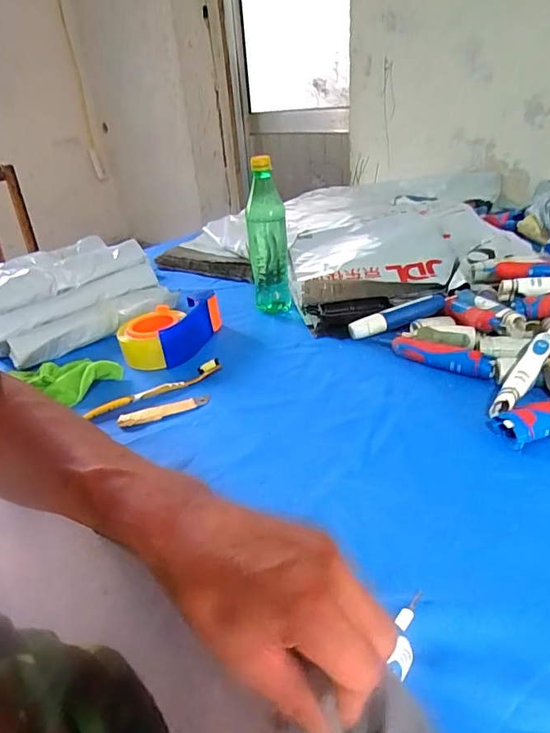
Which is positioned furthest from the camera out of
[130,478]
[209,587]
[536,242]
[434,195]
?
[434,195]

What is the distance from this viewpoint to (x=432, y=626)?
1.015 ft

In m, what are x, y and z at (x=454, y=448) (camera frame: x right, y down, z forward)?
(0.178, 0.081, 0.457)

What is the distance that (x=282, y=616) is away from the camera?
21.2 cm

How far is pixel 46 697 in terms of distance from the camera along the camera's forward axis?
0.310 meters

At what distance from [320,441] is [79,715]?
0.293 meters

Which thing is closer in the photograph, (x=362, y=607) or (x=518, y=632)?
(x=362, y=607)

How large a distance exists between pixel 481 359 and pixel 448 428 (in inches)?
4.55

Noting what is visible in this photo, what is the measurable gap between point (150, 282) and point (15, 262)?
25.7 cm

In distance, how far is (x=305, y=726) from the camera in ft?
0.755

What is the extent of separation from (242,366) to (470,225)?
1.755 feet

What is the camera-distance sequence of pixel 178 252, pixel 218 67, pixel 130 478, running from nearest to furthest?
pixel 130 478 < pixel 178 252 < pixel 218 67

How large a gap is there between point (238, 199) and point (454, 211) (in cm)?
155.7

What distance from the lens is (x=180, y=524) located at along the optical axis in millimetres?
248

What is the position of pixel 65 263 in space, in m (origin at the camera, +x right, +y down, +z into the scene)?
(-0.345, -0.169, 0.746)

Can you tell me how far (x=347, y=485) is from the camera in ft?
1.414

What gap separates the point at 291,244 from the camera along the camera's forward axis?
3.089ft

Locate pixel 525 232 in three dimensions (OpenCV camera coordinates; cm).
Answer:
(45.2, -24.2, 83.2)

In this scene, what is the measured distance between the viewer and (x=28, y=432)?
29.6cm

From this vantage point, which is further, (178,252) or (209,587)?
(178,252)

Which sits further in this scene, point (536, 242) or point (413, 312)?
point (536, 242)

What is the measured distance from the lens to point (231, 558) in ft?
0.760

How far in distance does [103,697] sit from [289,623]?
0.700 ft
